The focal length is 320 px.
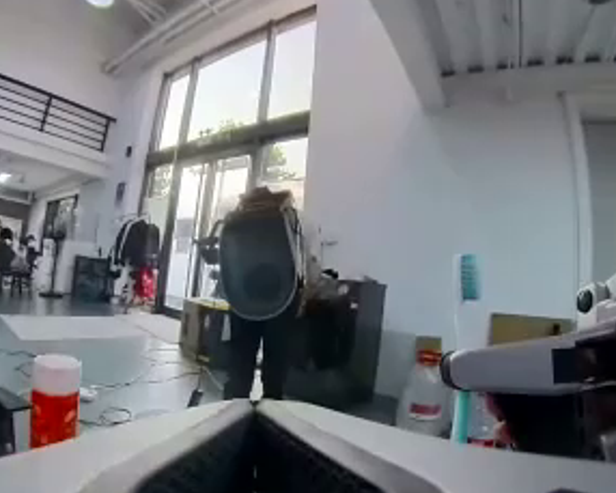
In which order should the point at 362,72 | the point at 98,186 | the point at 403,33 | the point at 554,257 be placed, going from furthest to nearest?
the point at 98,186
the point at 362,72
the point at 554,257
the point at 403,33

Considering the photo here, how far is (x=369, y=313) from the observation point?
7.114 ft

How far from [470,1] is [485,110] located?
970 millimetres

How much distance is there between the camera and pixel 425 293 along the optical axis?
2569 mm

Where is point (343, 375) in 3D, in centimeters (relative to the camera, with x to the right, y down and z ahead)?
(24.7, 84.5, 207.0)

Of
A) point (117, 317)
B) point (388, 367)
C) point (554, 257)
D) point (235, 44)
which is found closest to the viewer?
point (554, 257)

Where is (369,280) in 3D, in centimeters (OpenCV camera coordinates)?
(40.7, 22.7, 215.5)

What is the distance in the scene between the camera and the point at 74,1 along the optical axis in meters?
4.081

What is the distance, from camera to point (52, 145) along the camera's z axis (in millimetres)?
4474

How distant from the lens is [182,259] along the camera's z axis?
4497mm

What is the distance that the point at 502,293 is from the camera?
2301 mm

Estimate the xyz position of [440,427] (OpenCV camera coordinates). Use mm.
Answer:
(839, 1098, 1832)

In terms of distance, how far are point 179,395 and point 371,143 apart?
260.3 cm

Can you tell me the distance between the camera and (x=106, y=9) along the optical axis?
4433mm

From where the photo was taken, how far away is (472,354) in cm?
19.1

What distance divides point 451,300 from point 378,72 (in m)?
2.220

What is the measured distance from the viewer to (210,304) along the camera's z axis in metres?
2.678

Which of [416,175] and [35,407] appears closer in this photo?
[35,407]

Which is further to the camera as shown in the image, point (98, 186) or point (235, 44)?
point (98, 186)

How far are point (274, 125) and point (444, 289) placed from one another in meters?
2.739

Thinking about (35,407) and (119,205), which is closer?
(35,407)

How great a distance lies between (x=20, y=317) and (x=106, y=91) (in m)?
4.880

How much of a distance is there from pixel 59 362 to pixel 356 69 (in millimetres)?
3516
